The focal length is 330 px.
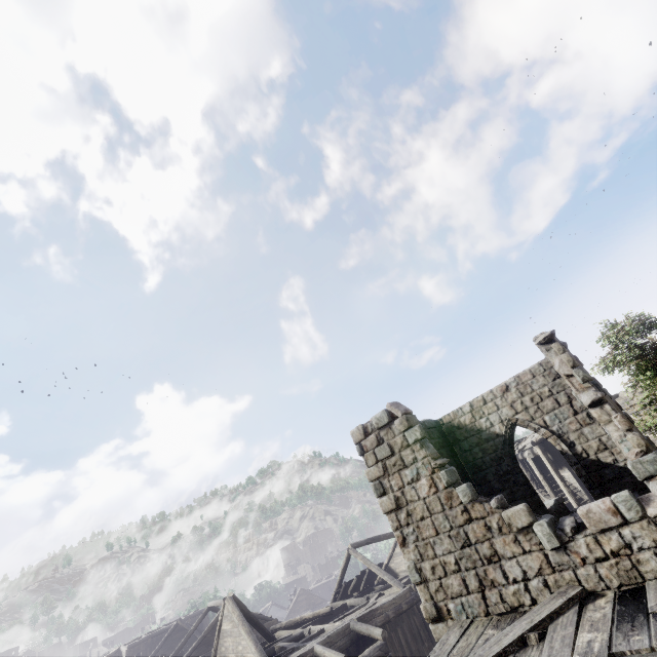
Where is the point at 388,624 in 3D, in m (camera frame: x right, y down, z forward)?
(3.30, 16.27, 18.05)

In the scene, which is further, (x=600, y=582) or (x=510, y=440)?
(x=510, y=440)

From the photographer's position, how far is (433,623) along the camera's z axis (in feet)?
25.7

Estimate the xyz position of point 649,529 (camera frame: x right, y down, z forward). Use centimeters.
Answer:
(565, 353, 579)

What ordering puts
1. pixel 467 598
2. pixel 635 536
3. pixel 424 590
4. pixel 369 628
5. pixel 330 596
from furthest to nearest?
pixel 330 596 → pixel 369 628 → pixel 424 590 → pixel 467 598 → pixel 635 536

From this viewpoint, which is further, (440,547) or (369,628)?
(369,628)

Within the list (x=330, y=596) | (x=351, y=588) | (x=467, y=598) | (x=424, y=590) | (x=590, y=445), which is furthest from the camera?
(x=330, y=596)

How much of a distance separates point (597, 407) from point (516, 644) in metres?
5.17

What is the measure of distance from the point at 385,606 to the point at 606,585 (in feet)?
55.1

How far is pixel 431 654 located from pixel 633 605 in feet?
12.2

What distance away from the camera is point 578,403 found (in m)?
11.1

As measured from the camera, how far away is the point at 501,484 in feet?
40.1

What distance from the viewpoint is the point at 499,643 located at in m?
5.65

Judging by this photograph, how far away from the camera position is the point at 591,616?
5.42m

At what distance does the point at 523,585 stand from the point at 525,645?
151 cm

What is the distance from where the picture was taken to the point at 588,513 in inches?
249

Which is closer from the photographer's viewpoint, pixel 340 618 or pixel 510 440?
pixel 510 440

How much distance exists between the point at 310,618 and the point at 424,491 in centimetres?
2126

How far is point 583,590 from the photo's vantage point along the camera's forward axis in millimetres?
5961

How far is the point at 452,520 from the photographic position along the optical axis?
26.1 feet

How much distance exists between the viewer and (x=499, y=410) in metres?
12.7

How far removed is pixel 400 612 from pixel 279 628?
9836 millimetres

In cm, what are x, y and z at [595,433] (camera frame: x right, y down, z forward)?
(870, 342, 1069)
